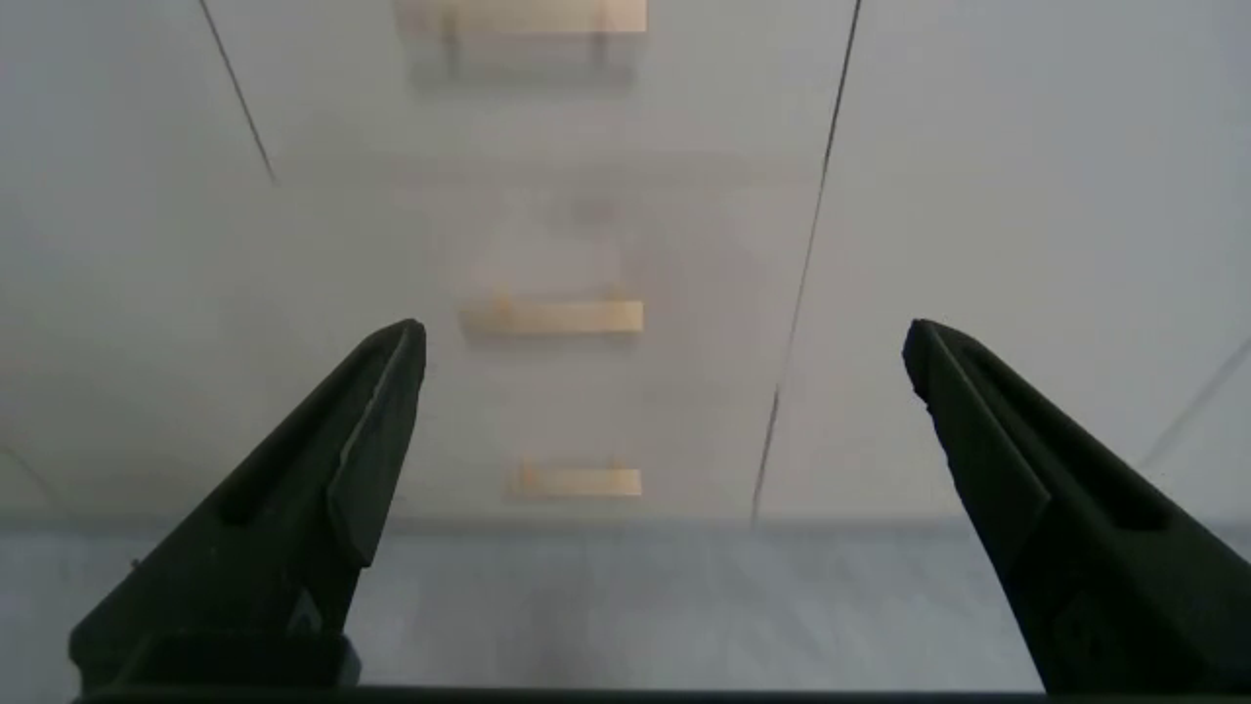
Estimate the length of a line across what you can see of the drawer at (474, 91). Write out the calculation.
Real size ~ 39.5 cm
Endpoints: (241, 91), (835, 91)
Size in the image = 835 - 241 = 594 px
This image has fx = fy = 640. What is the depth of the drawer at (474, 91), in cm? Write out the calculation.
Depth = focal length * real size / size in the image = 640 * 39.5 / 594 = 42.6 cm
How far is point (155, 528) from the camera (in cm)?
80.6
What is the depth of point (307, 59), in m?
0.408
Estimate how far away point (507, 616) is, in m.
0.713
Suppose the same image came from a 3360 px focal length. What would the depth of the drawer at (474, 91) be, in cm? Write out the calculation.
Depth = focal length * real size / size in the image = 3360 * 39.5 / 594 = 223.4 cm
